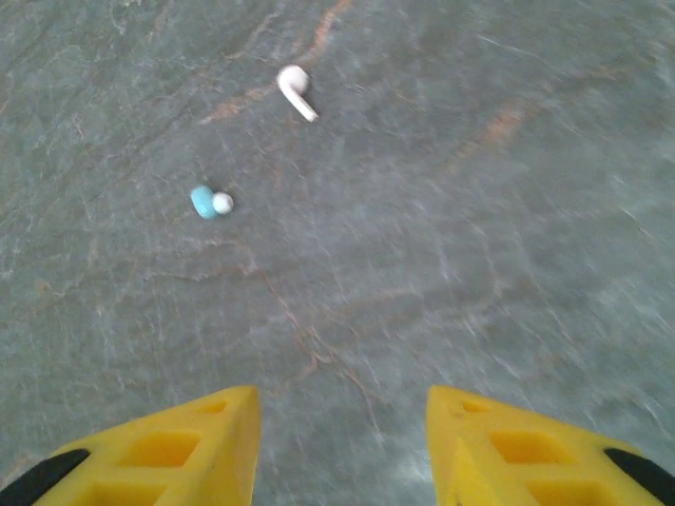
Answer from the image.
[request] what's the side-to-side gap from the fingers to the white earbud at (291,79)
(in cm)
[reply] 2.8 left
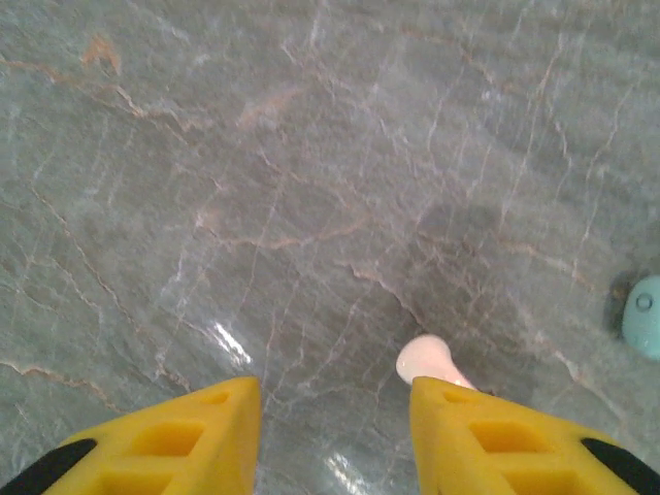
[request] what's the side-to-side gap from the fingers to the teal earbud at (642,304)
(in cm)
[reply] 7.8 right
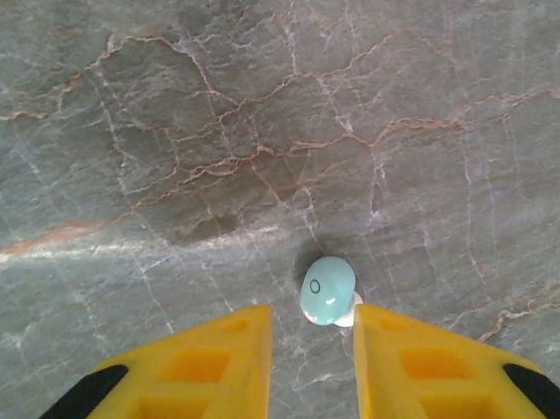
[request] what's the side-to-side gap from the fingers to the teal earbud at (327,299)
(in cm)
[reply] 0.4 right
